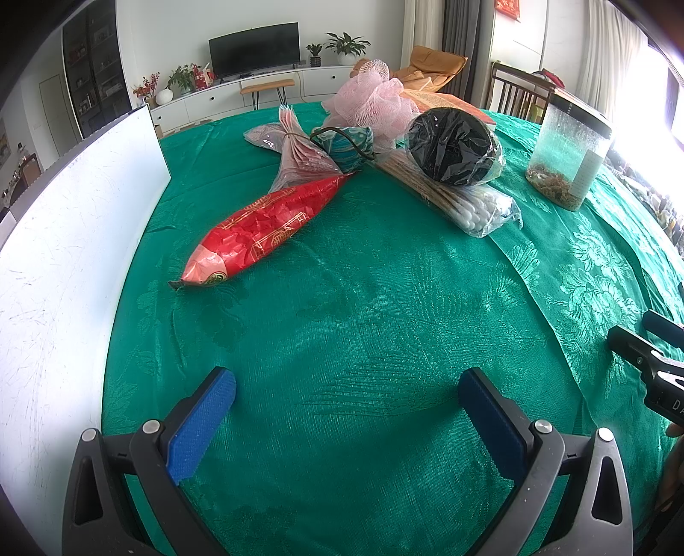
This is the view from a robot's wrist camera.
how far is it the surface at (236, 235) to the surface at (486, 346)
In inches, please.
About 5.7 in
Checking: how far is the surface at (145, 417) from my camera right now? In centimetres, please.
About 9.4 cm
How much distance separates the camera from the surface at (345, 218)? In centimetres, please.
About 17.6 cm
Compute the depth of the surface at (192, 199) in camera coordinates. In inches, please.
About 7.9 in
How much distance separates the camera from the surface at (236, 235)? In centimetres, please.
About 13.2 cm
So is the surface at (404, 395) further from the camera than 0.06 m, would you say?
Yes
